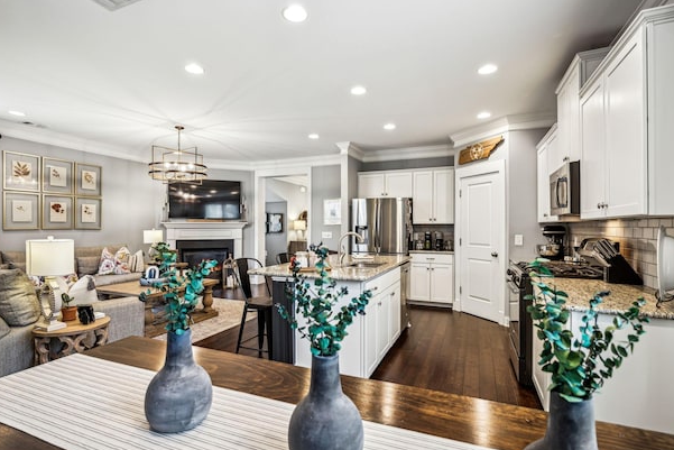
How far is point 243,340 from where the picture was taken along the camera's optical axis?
374 centimetres

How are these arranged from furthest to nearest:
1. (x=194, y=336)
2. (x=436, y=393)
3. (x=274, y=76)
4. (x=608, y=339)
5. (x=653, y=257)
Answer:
(x=194, y=336) → (x=274, y=76) → (x=653, y=257) → (x=436, y=393) → (x=608, y=339)

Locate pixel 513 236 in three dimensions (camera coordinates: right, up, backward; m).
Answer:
(2.22, -0.14, -4.37)

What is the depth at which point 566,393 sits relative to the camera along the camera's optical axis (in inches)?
21.0

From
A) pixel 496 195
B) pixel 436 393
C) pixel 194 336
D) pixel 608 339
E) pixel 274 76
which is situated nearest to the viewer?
pixel 608 339

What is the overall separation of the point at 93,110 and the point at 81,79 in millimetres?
1010

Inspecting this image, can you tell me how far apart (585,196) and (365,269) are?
173cm

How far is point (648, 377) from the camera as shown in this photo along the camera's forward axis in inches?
63.8

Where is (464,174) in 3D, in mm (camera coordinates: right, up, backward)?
(1883, 743, -5107)

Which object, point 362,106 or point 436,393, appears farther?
point 362,106

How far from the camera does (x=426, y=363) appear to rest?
320 cm

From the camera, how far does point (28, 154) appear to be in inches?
190

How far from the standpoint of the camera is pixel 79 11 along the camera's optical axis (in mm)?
2190

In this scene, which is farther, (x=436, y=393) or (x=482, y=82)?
(x=482, y=82)

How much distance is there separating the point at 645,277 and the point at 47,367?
3.16 metres

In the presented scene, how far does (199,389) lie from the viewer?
806mm

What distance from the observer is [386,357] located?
3332 millimetres

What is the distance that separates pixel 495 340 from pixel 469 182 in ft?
7.45

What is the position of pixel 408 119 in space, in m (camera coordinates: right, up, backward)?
(0.93, 1.36, -4.46)

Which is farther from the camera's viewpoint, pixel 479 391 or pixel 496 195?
pixel 496 195

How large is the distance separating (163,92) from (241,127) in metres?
1.35

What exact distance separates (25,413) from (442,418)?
1.06 meters

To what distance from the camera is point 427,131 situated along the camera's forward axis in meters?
5.04
